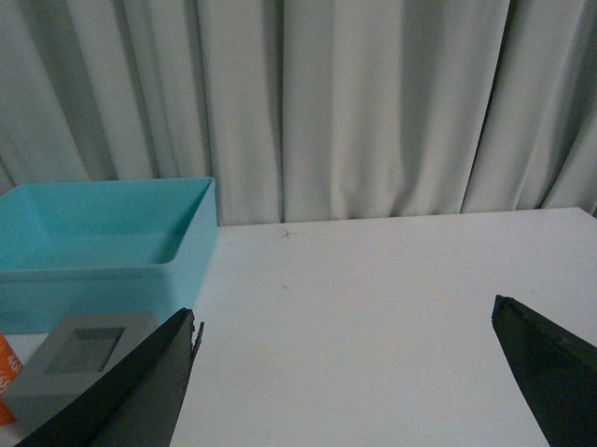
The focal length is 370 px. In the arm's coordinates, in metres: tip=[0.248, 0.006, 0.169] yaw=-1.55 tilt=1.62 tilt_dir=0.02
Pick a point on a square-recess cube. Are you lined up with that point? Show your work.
Square-recess cube: pixel (79, 358)
Going straight down, the gripper lands: below the image
Error right in the image: about -0.217 m
Error up in the image: about 0.165 m
Image right, in the arm's axes = (cos(yaw), sin(yaw)) = (cos(-1.55), sin(-1.55)) = (0.021, -1.000)
Image up, in the arm's axes = (-sin(yaw), cos(yaw)) = (1.000, 0.021)
Move = error right * image right + error up * image up = -0.217 * (0.021, -1.000) + 0.165 * (1.000, 0.021) = (0.160, 0.220) m
Target = tip + move = (0.248, 0.006) + (0.160, 0.220) = (0.408, 0.226) m
Length of the move = sqrt(0.160^2 + 0.220^2) = 0.272 m
Lined up (within 0.02 m)? 0.272 >= 0.02, so no
